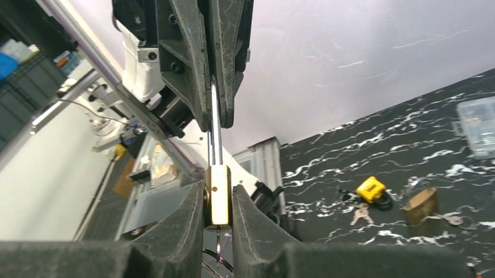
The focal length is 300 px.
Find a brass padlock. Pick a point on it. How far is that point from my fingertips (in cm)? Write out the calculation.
Where the fingertips would meet: pixel (207, 185), depth ≈ 14.9 cm
Brass padlock: pixel (420, 198), depth ≈ 52.8 cm
Ahead = object depth - fingertip depth = 52.8 - 14.9 = 37.9 cm
Right of the fingertips ≈ 36.0 cm
Down from the fingertips ≈ 6.9 cm
Total distance = √(ahead² + right² + down²) = √(37.9² + 36.0² + 6.9²) = 52.7 cm
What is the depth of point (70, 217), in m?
2.46
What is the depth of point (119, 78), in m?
0.78
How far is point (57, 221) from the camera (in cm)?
233.8
